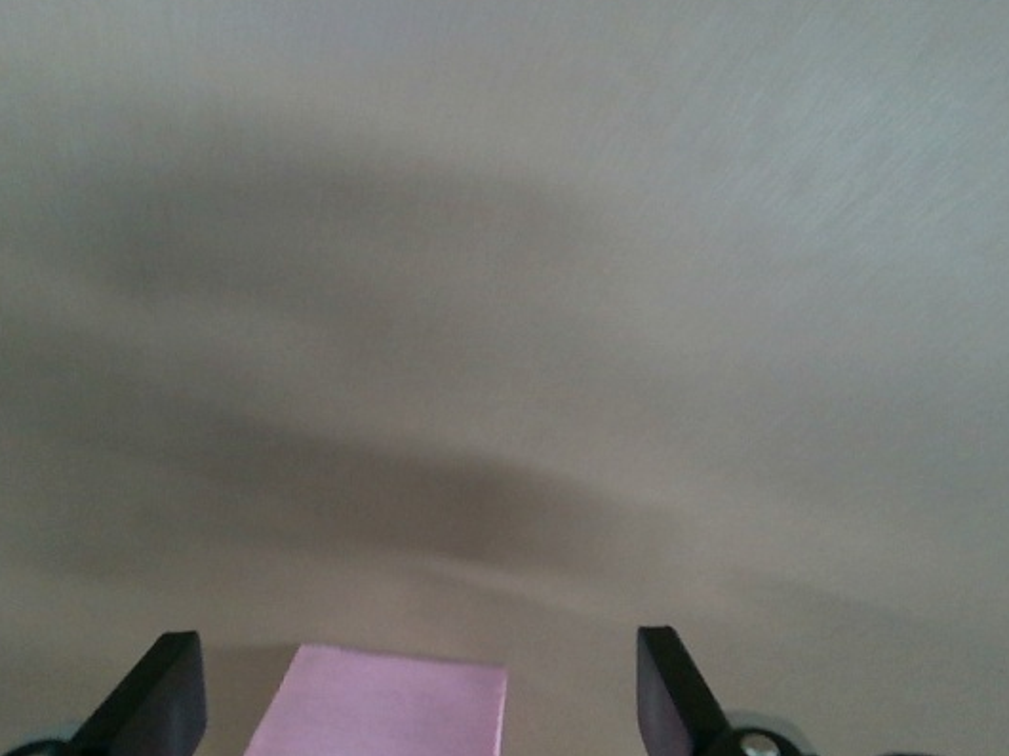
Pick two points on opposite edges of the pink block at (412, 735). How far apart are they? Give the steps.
Real span ~ 6.5 cm
Edges: (254, 735), (501, 735)
Span in pixels = 501 - 254 = 247 px
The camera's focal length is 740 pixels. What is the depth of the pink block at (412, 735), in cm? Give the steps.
Distance = focal length * real span / span in pixels = 740 * 6.5 / 247 = 19.5 cm
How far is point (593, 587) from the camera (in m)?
0.208
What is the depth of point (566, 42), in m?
0.170
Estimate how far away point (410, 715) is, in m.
0.203
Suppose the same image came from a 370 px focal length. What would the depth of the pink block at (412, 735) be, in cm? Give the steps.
Distance = focal length * real span / span in pixels = 370 * 6.5 / 247 = 9.7 cm
